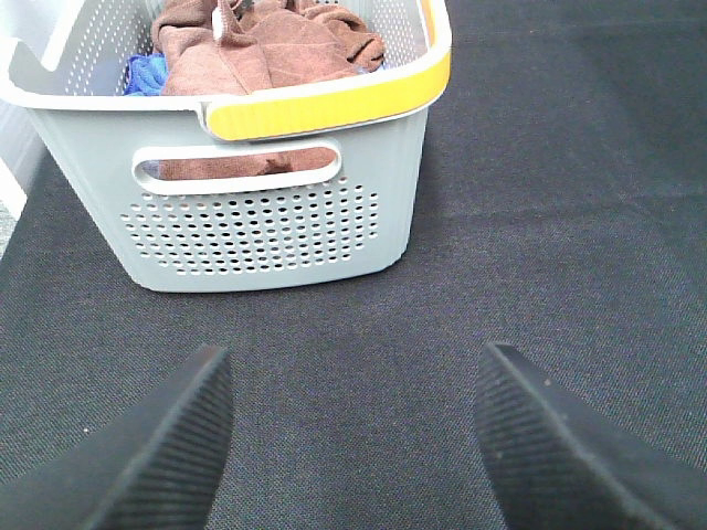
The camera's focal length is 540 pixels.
> Which is the closer of the two, the blue cloth seen at (145, 75) or point (297, 172)?
point (297, 172)
> From the camera, how far is the reddish-brown towel seen at (260, 45)? (Unit: inches)
20.2 inches
> Check which of point (280, 296) and the grey perforated basket seen at (266, 226) is farther from the camera.
point (280, 296)
> Need depth of point (397, 309) from the camera. (Unit: inches)
16.5 inches
> Let me know the depth of point (74, 402). (Unit: inches)
14.9 inches
> Looking at this photo, what's the depth of point (187, 241)? (Unit: inches)
14.8 inches
> Quick one: depth of point (444, 403)? (Unit: inches)
14.6 inches
> Check: point (400, 127) nearer than 20 inches to camera? Write 1 for yes and 0 for no.
1
